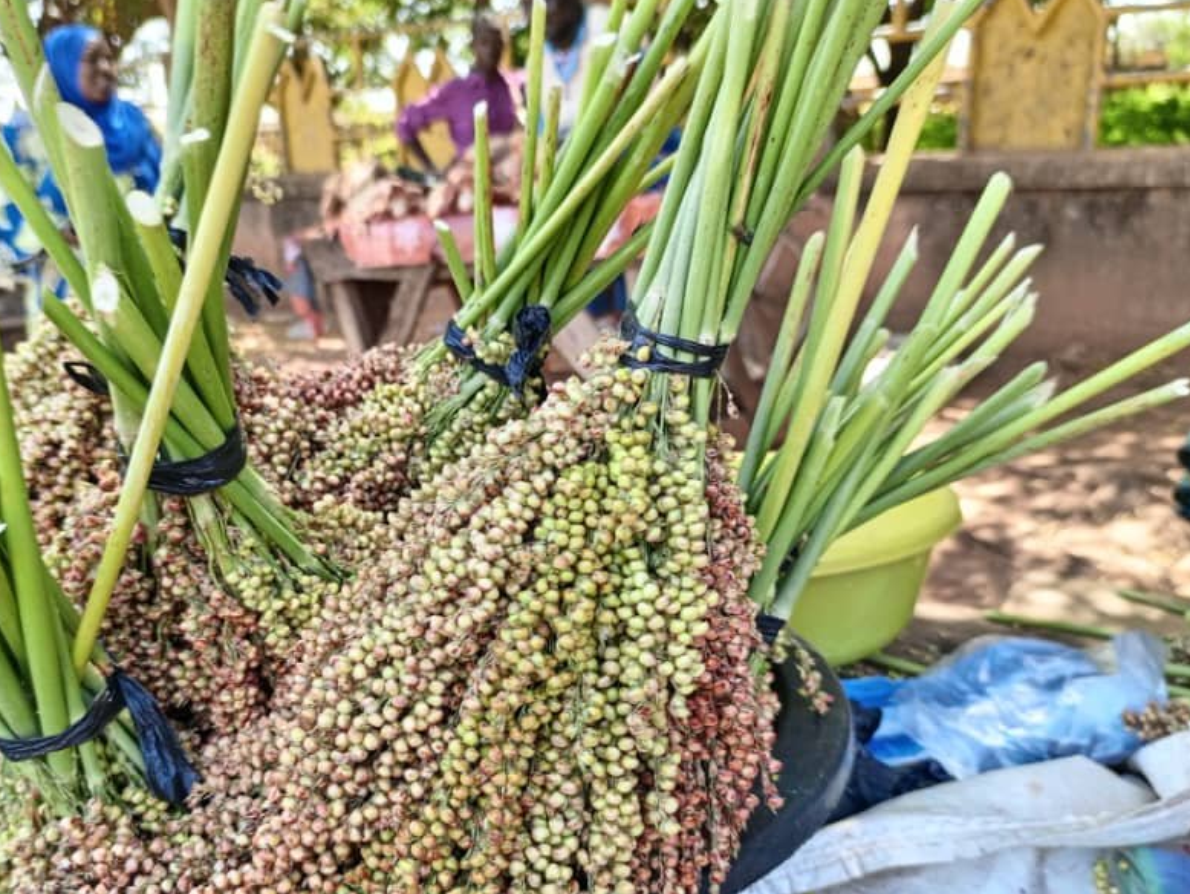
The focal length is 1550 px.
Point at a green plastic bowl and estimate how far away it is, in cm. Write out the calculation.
Location: (874, 577)
Opposite edges: (816, 646), (950, 489)
Span in pixels = sqrt((950 - 816)^2 + (646 - 489)^2) = 206 px
Actual span ≈ 17.1 cm
Distance = focal length * actual span / span in pixels = 1550 * 17.1 / 206 = 128.7 cm
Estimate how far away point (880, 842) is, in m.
0.98
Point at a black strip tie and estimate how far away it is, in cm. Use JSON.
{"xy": [95, 723], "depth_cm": 67.5}
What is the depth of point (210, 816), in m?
0.68
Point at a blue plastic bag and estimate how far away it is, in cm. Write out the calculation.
Location: (1014, 704)
Opposite edges: (855, 708), (1166, 685)
Span in pixels = sqrt((1166 - 855)^2 + (708 - 685)^2) = 312 px
Actual span ≈ 23.3 cm
Distance = focal length * actual span / span in pixels = 1550 * 23.3 / 312 = 115.8 cm
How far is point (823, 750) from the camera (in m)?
0.74
